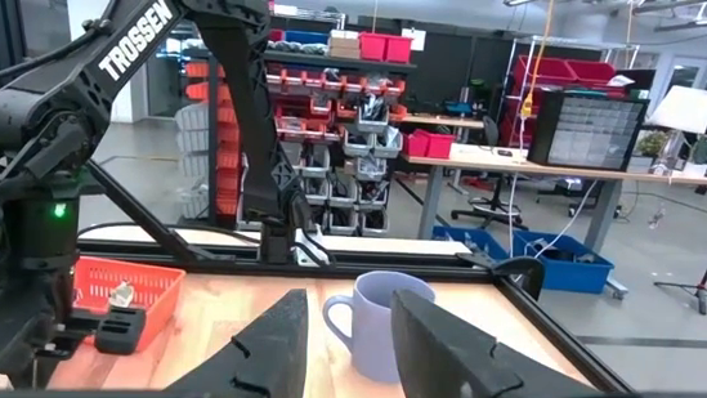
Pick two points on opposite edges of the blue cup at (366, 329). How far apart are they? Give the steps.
True span ~ 11.2 cm
Endpoints: (352, 363), (392, 271)
Span in the image = sqrt((392 - 352)**2 + (363 - 271)**2) = 100 px
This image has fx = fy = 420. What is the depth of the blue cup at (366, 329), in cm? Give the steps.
Distance = focal length * true span / span in the image = 420 * 11.2 / 100 = 47.0 cm
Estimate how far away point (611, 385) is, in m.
0.45
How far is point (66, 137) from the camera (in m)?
0.31
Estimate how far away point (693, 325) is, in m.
2.31
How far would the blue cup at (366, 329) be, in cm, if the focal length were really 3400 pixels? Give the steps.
Distance = focal length * true span / span in the image = 3400 * 11.2 / 100 = 380.8 cm
